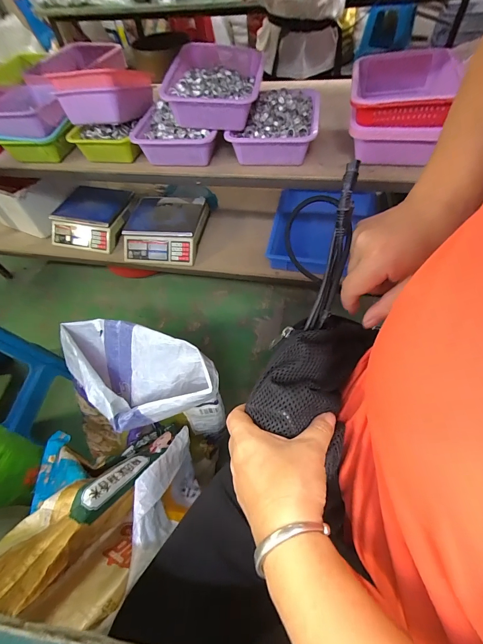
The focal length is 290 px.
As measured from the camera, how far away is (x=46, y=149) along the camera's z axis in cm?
83.9

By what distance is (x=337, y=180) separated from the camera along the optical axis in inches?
28.68

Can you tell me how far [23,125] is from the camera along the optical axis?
2.572 feet

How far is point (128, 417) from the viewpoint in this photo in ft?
1.62

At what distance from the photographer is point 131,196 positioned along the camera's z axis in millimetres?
1274

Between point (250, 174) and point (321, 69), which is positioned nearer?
point (250, 174)

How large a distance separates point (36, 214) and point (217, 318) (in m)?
0.85

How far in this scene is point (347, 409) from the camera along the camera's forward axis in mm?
281

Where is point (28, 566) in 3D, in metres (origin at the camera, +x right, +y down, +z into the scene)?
(-0.238, 0.273, 0.327)

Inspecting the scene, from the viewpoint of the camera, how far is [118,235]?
117.7 centimetres

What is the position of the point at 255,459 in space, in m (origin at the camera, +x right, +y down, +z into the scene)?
(0.010, 0.103, 0.220)

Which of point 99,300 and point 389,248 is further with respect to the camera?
point 99,300

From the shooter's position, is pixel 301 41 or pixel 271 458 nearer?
pixel 271 458

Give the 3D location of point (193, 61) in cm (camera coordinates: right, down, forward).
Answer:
(-12.4, -67.1, 75.6)

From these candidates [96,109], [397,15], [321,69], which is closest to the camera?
[96,109]

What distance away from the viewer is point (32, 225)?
1235 mm

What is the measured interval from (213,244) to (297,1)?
2.677 ft

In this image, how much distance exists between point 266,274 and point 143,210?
0.56m

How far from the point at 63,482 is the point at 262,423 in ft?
1.30

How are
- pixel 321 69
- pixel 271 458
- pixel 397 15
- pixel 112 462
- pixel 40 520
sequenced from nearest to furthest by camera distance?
pixel 271 458
pixel 40 520
pixel 112 462
pixel 321 69
pixel 397 15

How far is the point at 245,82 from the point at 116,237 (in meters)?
0.72

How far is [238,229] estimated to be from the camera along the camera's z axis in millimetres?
1230

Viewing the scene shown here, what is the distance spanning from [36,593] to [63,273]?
1.26m
